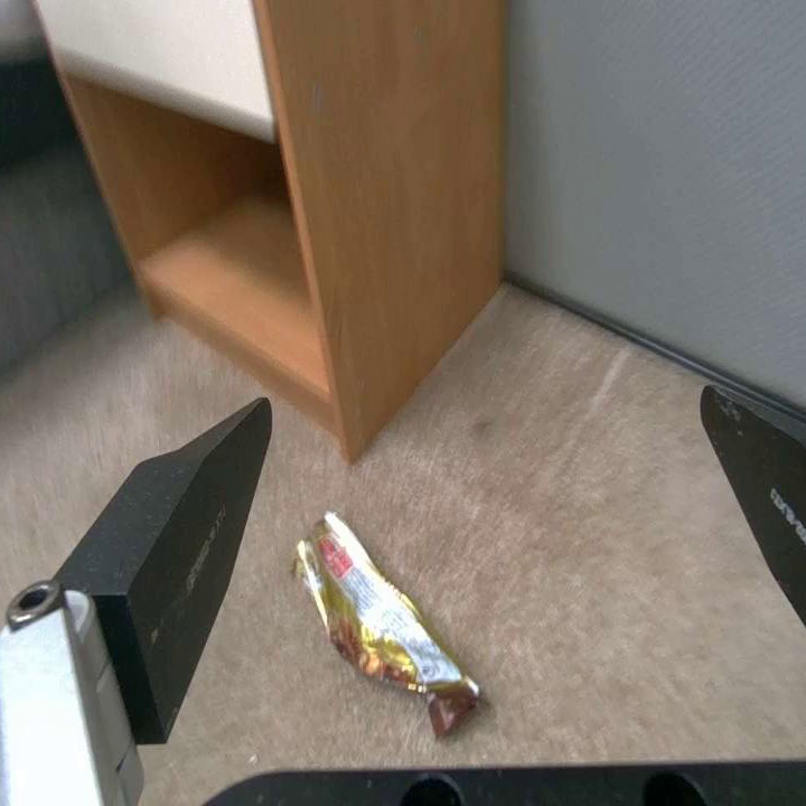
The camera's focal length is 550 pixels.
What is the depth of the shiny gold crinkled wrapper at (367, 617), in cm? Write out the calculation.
Actual span ≈ 21.0 cm
Opposite edges: (302, 541), (460, 725)
Apparent span = √((460 - 302)² + (725 - 541)²) = 243 px
Distance = focal length × actual span / apparent span = 550 × 21.0 / 243 = 47.5 cm
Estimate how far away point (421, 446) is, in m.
0.638
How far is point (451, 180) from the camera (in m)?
0.636
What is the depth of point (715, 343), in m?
0.638
